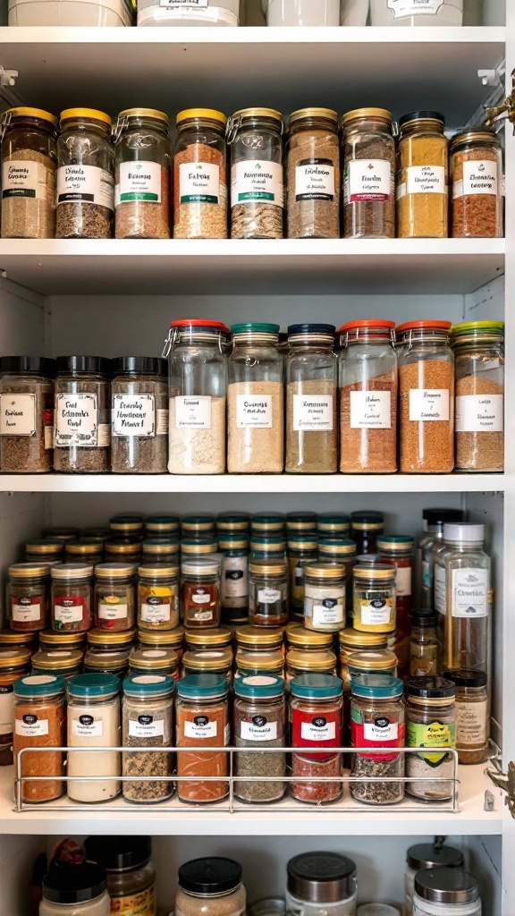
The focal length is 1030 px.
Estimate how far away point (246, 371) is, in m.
1.103
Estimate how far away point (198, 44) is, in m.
1.055
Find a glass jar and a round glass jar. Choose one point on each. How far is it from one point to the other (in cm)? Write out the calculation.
Glass jar: pixel (255, 401), depth ≈ 107.7 cm
Round glass jar: pixel (426, 397), depth ≈ 107.9 cm
Offset across the image ≈ 18.0 cm
Depth offset = 107.9 - 107.7 = 0.2 cm
Straight-line distance = sqrt(offset across the image^2 + depth offset^2) = sqrt(18.0^2 + 0.2^2) = 18.0 cm
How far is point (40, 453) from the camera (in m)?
1.097
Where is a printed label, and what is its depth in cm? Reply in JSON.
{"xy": [85, 186], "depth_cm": 107.7}
